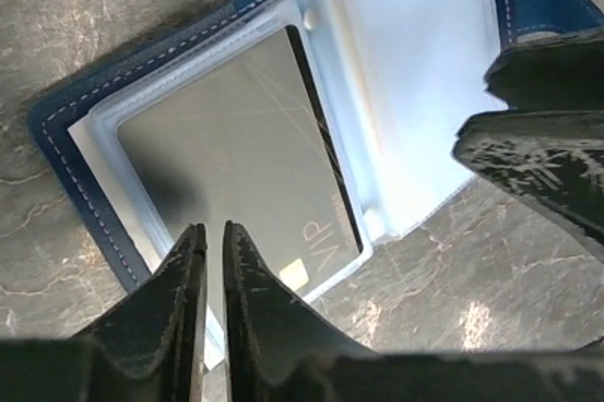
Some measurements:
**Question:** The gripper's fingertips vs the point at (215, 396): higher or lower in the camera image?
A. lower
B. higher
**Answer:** B

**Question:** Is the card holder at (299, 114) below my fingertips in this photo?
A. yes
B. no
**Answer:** B

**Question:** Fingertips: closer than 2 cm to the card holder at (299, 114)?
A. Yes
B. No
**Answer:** B

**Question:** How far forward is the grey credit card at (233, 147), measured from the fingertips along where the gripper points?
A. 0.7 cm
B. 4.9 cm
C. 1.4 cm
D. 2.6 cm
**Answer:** D

